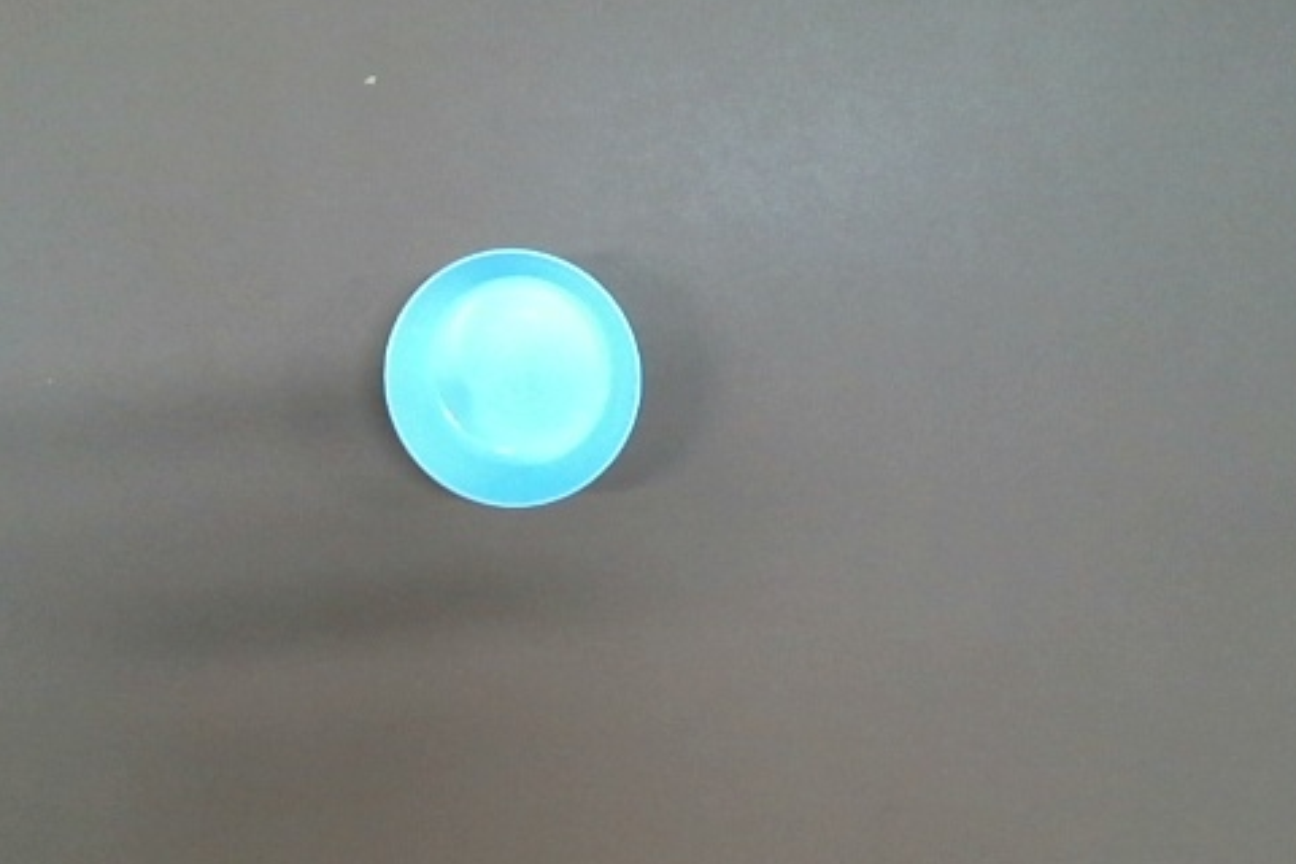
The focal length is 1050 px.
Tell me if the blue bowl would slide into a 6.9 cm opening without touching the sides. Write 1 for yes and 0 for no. 0
